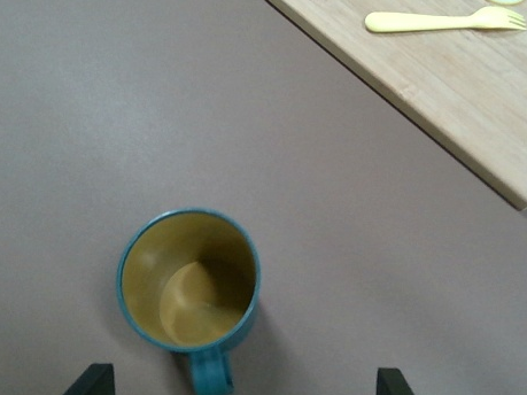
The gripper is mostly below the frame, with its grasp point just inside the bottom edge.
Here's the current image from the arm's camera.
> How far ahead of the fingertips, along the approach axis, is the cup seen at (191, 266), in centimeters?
Roughly 18.6 cm ahead of the tips.
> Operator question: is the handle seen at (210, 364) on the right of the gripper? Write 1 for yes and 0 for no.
0
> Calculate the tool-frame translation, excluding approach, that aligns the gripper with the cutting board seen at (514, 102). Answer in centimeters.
Go 22.7 cm right and 15.0 cm up.
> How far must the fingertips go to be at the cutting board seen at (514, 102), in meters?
Estimated at 0.369 m.
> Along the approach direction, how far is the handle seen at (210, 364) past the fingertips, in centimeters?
Something like 7.9 cm.
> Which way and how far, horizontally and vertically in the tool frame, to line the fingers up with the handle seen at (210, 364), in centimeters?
It's 2.5 cm left and 2.3 cm down in the gripper's frame.
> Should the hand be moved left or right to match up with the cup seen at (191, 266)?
Confirmed: left.
